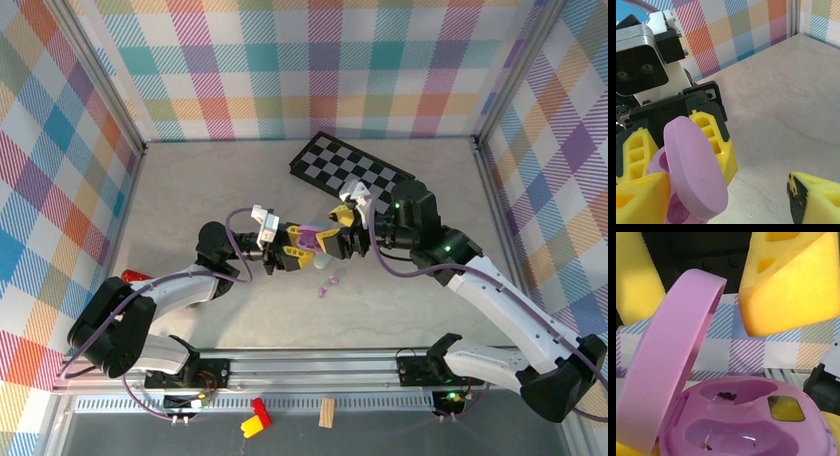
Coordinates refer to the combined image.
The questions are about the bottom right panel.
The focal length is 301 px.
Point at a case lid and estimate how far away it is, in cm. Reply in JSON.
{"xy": [662, 364], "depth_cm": 6.1}
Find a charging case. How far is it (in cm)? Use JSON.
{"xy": [746, 444], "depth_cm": 6.7}
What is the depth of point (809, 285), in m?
0.087
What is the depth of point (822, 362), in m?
0.436
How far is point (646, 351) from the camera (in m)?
0.061
